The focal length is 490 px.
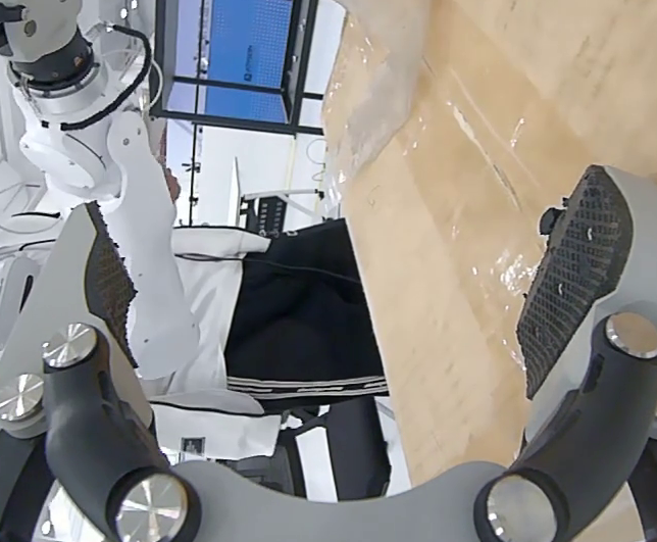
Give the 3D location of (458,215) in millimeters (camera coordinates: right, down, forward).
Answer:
(46, -20, 182)

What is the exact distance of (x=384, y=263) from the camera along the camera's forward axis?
24.4 centimetres

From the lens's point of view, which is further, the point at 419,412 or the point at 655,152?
the point at 419,412

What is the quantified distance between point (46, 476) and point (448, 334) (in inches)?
5.29

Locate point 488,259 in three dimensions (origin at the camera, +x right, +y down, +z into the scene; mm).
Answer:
(51, -3, 163)

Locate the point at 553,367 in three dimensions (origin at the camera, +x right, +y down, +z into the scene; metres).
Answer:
(0.037, 0.017, 0.084)

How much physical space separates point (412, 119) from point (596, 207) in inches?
5.82

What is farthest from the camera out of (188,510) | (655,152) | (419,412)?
(419,412)

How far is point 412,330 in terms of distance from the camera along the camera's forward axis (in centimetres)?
21.4

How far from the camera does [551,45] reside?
0.402 feet

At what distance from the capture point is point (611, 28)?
10.1 centimetres

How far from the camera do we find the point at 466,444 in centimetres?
17.3

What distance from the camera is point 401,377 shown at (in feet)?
0.725

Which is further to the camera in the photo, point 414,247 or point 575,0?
point 414,247

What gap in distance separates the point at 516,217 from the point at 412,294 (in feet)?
0.250

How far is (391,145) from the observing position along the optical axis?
0.802 feet

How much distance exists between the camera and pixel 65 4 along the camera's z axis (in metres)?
0.351

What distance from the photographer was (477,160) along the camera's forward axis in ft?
0.546

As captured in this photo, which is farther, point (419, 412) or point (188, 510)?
point (419, 412)

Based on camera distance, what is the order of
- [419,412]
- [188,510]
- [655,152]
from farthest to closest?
[419,412] → [655,152] → [188,510]

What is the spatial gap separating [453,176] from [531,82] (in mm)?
55

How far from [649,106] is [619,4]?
0.086 ft

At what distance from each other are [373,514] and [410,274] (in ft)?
0.516
